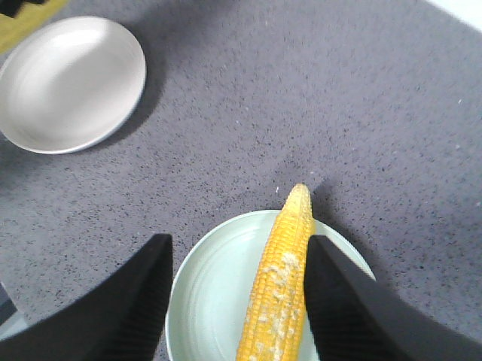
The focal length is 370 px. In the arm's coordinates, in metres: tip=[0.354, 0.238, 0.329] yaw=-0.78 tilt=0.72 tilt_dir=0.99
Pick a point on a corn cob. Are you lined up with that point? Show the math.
Corn cob: pixel (275, 315)
Spot straight below the gripper: (275, 284)
Offset right in the picture ≈ -0.001 m
Offset up in the picture ≈ -0.023 m
Picture right, in the arm's axes = (cos(yaw), sin(yaw)) = (cos(-0.78), sin(-0.78)) = (0.711, -0.703)
Picture up, in the arm's axes = (-sin(yaw), cos(yaw)) = (0.703, 0.711)
Move = offset right · picture right + offset up · picture up = -0.001 · (0.711, -0.703) + (-0.023) · (0.703, 0.711) = (-0.017, -0.016) m
Target = tip + move = (0.354, 0.238) + (-0.017, -0.016) = (0.337, 0.222) m
Distance to move = √((-0.017)² + (-0.016)²) = 0.023 m
Lined up (within 0.02 m)? 0.023 ≥ 0.02, so no
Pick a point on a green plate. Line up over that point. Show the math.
Green plate: pixel (213, 281)
Spot straight below the gripper: (275, 284)
Offset right in the picture ≈ -0.062 m
Offset up in the picture ≈ 0.005 m
Picture right, in the arm's axes = (cos(yaw), sin(yaw)) = (cos(-0.78), sin(-0.78)) = (0.711, -0.703)
Picture up, in the arm's axes = (-sin(yaw), cos(yaw)) = (0.703, 0.711)
Move = offset right · picture right + offset up · picture up = -0.062 · (0.711, -0.703) + 0.005 · (0.703, 0.711) = (-0.041, 0.047) m
Target = tip + move = (0.354, 0.238) + (-0.041, 0.047) = (0.313, 0.285) m
Distance to move = √((-0.041)² + 0.047²) = 0.062 m
Already lined up (within 0.02 m)? 0.062 ≥ 0.02, so no
